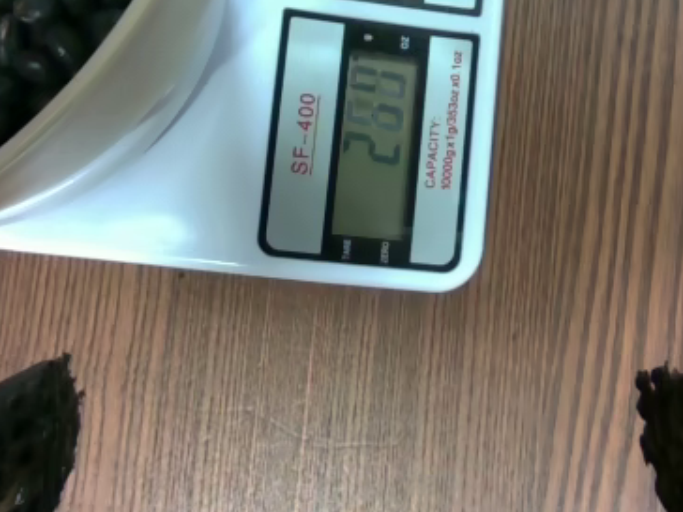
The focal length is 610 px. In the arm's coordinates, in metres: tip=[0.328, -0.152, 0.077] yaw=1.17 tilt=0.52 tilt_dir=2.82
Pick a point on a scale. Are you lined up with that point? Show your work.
Scale: pixel (312, 175)
Where the gripper would land: (385, 315)
Offset right in the picture ≈ -0.019 m
Offset up in the picture ≈ 0.041 m
Picture right, in the arm's axes = (cos(yaw), sin(yaw)) = (cos(1.17), sin(1.17)) = (0.390, 0.921)
Picture up, in the arm's axes = (-sin(yaw), cos(yaw)) = (-0.921, 0.390)
Move = offset right × picture right + offset up × picture up = -0.019 × (0.390, 0.921) + 0.041 × (-0.921, 0.390) = (-0.045, -0.002) m
Goal = tip + move = (0.328, -0.152) + (-0.045, -0.002) = (0.283, -0.154) m
Distance to move = √((-0.045)² + (-0.002)²) = 0.045 m
Lined up (within 0.02 m)? 0.045 ≥ 0.02, so no
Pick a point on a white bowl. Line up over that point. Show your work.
White bowl: pixel (107, 115)
Where the gripper would land: (385, 315)
Offset right in the picture ≈ -0.044 m
Offset up in the picture ≈ 0.045 m
Picture right, in the arm's axes = (cos(yaw), sin(yaw)) = (cos(1.17), sin(1.17)) = (0.390, 0.921)
Picture up, in the arm's axes = (-sin(yaw), cos(yaw)) = (-0.921, 0.390)
Move = offset right × picture right + offset up × picture up = -0.044 × (0.390, 0.921) + 0.045 × (-0.921, 0.390) = (-0.059, -0.023) m
Goal = tip + move = (0.328, -0.152) + (-0.059, -0.023) = (0.269, -0.175) m
Distance to move = √((-0.059)² + (-0.023)²) = 0.063 m
Lined up to begin with (within 0.02 m)? 0.063 ≥ 0.02, so no
